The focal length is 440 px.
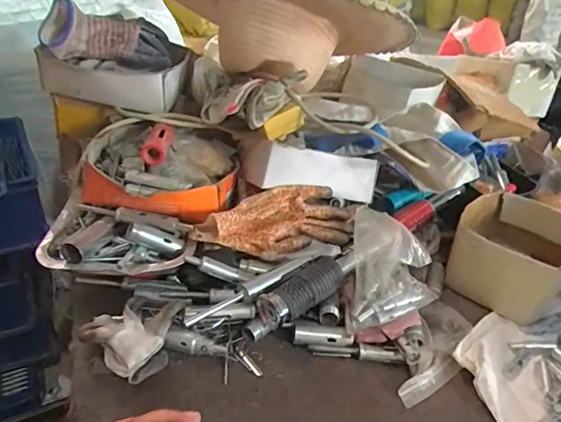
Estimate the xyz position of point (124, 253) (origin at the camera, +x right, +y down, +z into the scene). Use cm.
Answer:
(-18.5, 5.1, 52.0)

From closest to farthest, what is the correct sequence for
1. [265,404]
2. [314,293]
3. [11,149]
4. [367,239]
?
[265,404]
[314,293]
[367,239]
[11,149]

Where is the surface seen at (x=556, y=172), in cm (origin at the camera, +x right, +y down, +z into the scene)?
(40.7, -5.6, 65.4)

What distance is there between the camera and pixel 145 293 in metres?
0.51

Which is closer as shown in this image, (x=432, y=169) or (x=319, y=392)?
(x=319, y=392)

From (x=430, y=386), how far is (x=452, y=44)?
4.224ft

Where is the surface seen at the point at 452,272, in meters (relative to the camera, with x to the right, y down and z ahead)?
(0.238, 0.085, 0.606)

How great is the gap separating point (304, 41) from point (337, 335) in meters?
0.39

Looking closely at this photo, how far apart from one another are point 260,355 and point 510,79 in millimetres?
733

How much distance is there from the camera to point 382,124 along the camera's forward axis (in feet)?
2.02

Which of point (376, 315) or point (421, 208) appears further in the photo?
point (421, 208)

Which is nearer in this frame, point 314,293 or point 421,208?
point 314,293

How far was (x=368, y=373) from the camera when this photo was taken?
1.601 ft

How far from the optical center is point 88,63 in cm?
56.9

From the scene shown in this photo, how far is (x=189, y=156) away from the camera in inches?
23.51

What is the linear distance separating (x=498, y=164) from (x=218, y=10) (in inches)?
21.09

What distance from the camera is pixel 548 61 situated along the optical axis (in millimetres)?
859

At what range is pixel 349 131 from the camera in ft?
1.86

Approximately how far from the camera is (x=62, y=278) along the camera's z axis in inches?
47.04

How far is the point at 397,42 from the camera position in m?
0.66

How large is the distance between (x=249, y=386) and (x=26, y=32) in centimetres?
86.5

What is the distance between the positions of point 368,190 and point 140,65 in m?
0.36

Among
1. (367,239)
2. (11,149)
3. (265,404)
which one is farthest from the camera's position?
(11,149)
